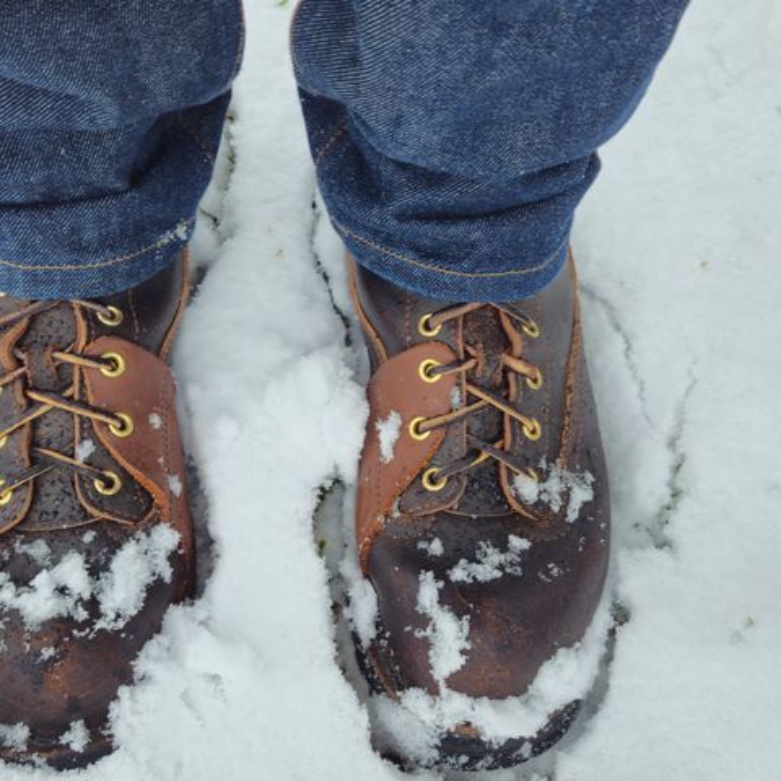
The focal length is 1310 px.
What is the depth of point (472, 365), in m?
0.604
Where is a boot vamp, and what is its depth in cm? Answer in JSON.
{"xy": [485, 597], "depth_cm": 59.1}
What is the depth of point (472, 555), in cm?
59.8
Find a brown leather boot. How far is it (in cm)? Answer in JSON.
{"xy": [479, 498], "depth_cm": 60.2}
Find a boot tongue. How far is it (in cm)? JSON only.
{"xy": [54, 420], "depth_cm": 59.5}
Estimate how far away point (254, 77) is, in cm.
77.6
